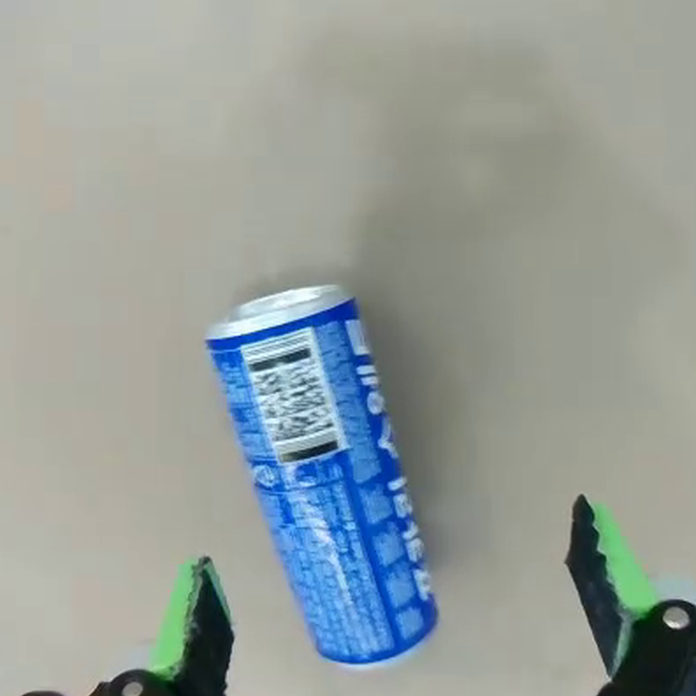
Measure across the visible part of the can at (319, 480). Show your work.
Physical size ≈ 5.1 cm
Opposite edges: (258, 501), (398, 454)
Apparent size = √((398 − 258)² + (501 − 454)²) = 148 px
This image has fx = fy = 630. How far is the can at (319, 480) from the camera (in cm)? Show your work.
Distance = focal length × physical size ÷ apparent size = 630 × 5.1 ÷ 148 = 21.7 cm
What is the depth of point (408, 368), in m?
0.24
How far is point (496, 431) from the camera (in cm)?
24.7
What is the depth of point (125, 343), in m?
0.26
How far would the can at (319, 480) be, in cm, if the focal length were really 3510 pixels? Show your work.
Distance = focal length × physical size ÷ apparent size = 3510 × 5.1 ÷ 148 = 121.0 cm
